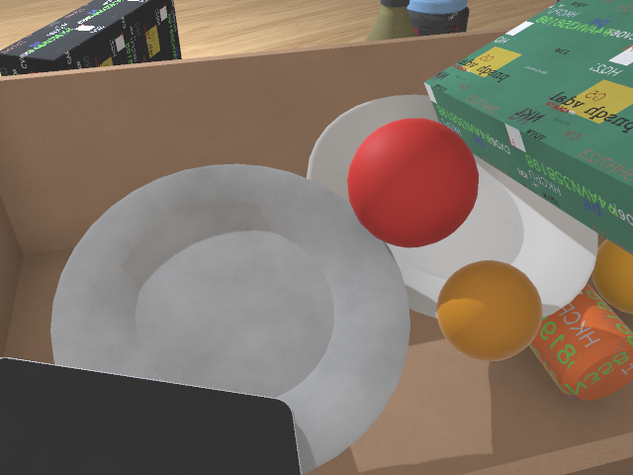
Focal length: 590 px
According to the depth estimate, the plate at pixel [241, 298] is 378 millimeters from the camera.
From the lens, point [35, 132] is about 480 millimeters away.
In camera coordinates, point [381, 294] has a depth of 382 millimeters.
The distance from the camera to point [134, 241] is 384 millimeters.
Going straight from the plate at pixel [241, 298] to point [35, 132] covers 243 millimeters.
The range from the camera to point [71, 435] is 266 millimeters.
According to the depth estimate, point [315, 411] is 338 millimeters from the camera.
